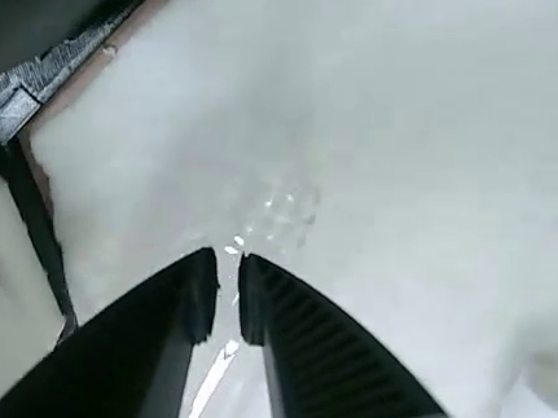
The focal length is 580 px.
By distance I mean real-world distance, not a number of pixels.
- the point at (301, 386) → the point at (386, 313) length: 10 cm.
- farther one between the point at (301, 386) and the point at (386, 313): The point at (386, 313).
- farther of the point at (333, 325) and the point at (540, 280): The point at (540, 280).
